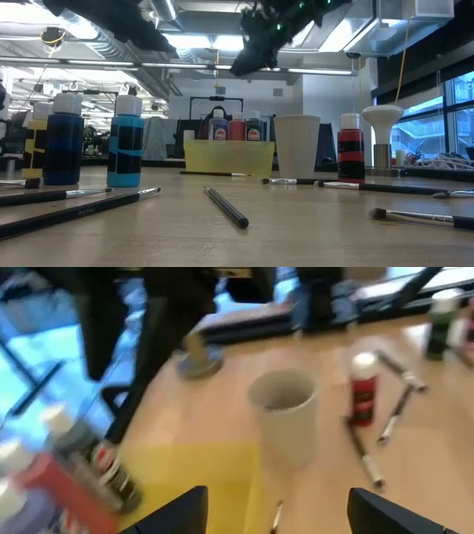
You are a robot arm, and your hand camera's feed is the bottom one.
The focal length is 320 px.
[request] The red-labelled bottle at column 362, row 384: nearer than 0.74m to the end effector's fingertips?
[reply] Yes
